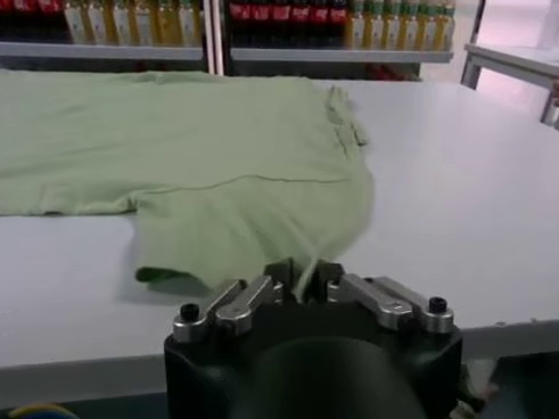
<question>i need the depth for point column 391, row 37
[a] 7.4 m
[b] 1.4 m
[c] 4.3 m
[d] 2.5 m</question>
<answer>b</answer>
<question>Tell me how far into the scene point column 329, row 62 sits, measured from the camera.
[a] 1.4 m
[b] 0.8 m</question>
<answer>a</answer>
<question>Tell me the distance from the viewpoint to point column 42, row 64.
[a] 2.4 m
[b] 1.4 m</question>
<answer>b</answer>
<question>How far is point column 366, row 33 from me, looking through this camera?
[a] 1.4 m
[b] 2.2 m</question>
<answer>a</answer>
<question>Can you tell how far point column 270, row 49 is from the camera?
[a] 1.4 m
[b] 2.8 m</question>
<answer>a</answer>
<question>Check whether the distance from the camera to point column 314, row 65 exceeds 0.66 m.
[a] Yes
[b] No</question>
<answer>a</answer>
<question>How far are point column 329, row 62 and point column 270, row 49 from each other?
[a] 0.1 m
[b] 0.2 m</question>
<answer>b</answer>
